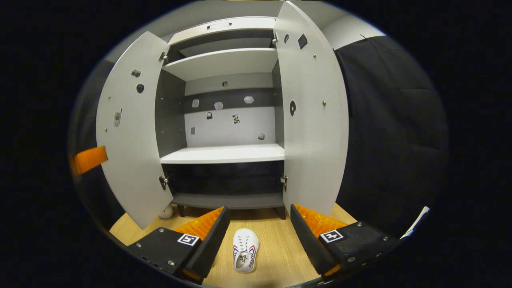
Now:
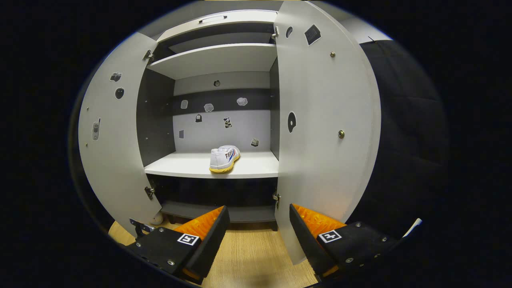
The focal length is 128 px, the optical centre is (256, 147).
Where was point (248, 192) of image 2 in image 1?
[256, 182]
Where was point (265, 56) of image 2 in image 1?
[267, 59]
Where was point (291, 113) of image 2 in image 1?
[292, 101]
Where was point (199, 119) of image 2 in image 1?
[210, 116]
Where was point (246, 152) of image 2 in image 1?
[253, 144]
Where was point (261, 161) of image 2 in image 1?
[268, 150]
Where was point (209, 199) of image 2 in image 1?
[218, 189]
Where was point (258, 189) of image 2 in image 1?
[265, 177]
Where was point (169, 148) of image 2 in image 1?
[181, 143]
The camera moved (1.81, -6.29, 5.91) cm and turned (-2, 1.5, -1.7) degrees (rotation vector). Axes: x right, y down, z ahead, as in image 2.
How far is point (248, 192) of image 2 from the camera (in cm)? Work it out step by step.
Match in image 1: (256, 182)
Lens distortion: too large to triangulate
Depth by eye ≈ 58.4 cm
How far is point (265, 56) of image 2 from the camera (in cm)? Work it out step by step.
Match in image 1: (267, 59)
Lens distortion: too large to triangulate
Depth by eye ≈ 37.7 cm
